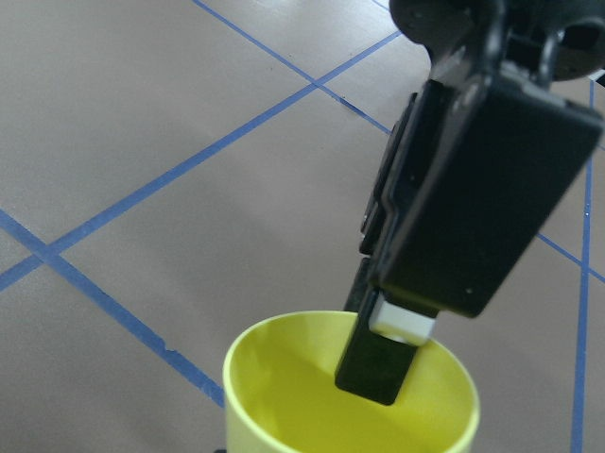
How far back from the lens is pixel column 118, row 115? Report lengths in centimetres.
40.0

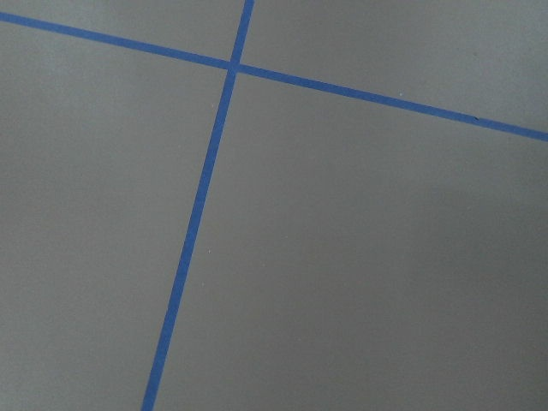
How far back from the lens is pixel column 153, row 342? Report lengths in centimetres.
36.0

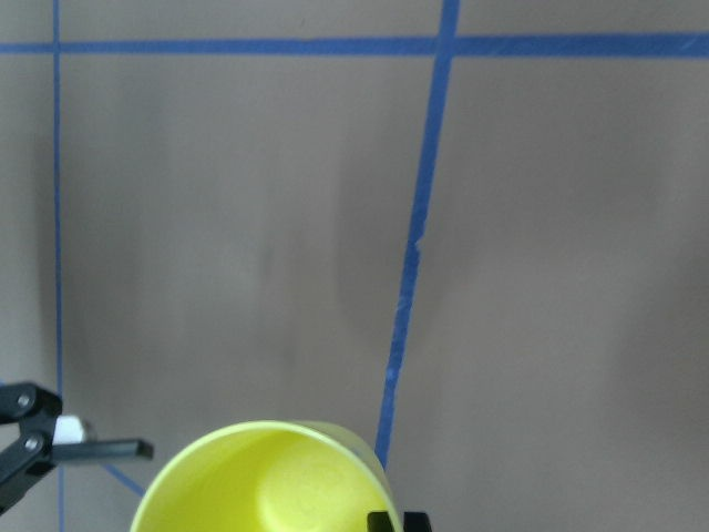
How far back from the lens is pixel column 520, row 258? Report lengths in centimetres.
27.1

